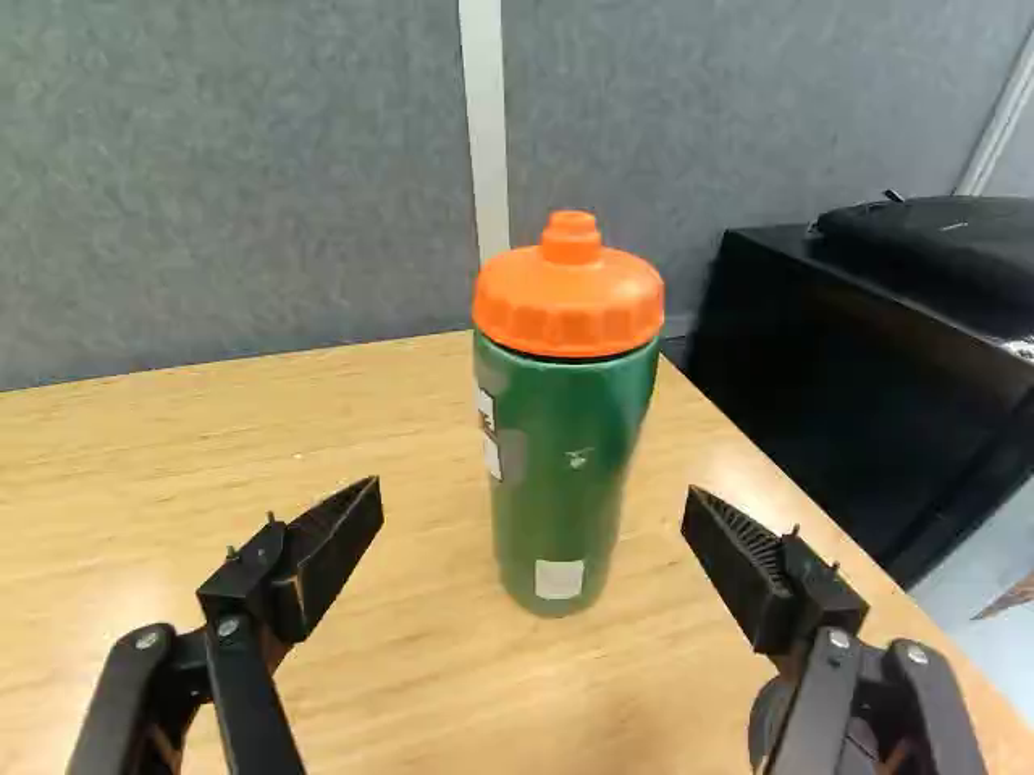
### How wide should I open the fingers to get around the orange lid? [millimeters]
approximately 61 mm

### Work out how far the orange lid is from the bottle. [millimeters]
approximately 53 mm

### Distance from camera: which is greater, the divider or the orange lid?
the divider

### Please compare the bottle and the bench and say which is nearer to the camera.
the bottle

